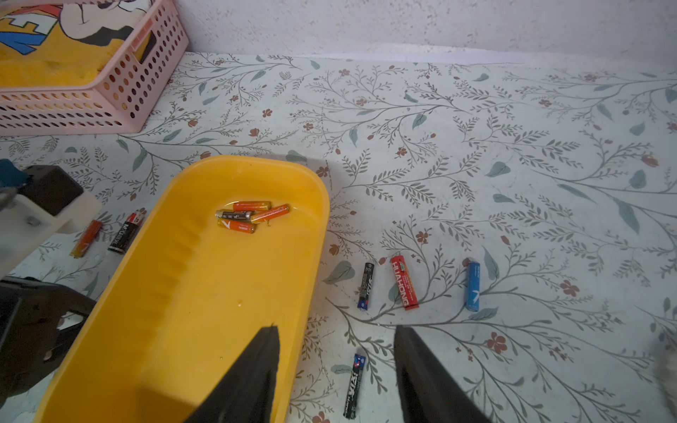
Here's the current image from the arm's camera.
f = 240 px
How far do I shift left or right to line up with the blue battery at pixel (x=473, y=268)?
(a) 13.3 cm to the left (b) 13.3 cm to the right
(b) 13.3 cm to the right
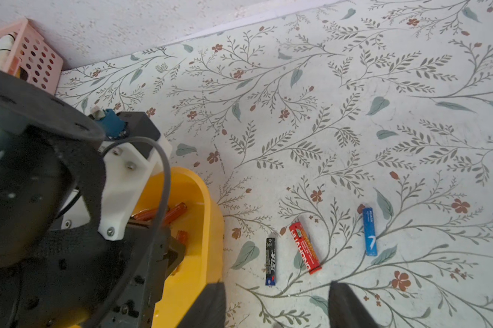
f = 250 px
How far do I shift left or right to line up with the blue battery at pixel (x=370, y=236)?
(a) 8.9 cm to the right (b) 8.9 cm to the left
(a) 8.9 cm to the right
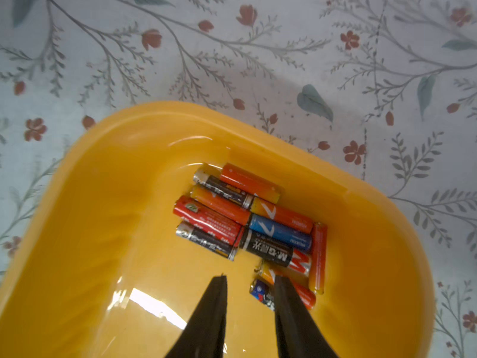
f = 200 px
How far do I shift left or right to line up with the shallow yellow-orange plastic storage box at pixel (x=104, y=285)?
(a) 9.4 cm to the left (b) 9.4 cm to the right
(a) 9.4 cm to the left
